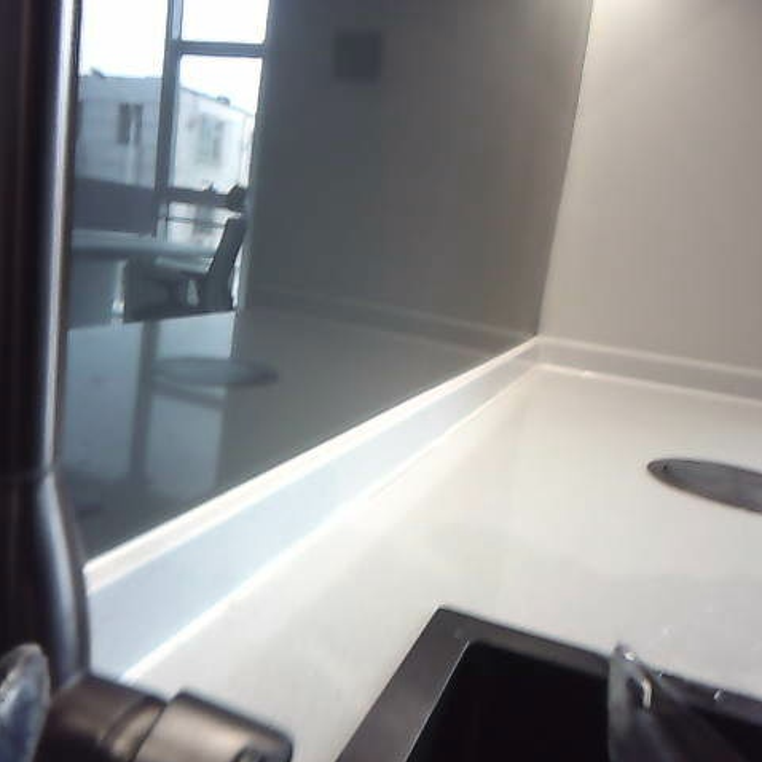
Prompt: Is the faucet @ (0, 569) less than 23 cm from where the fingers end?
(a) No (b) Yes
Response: (b) Yes

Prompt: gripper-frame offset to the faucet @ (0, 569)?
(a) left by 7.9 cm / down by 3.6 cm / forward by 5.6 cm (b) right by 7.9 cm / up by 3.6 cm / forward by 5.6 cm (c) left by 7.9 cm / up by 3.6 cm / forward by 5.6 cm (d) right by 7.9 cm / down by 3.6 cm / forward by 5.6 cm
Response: (a) left by 7.9 cm / down by 3.6 cm / forward by 5.6 cm

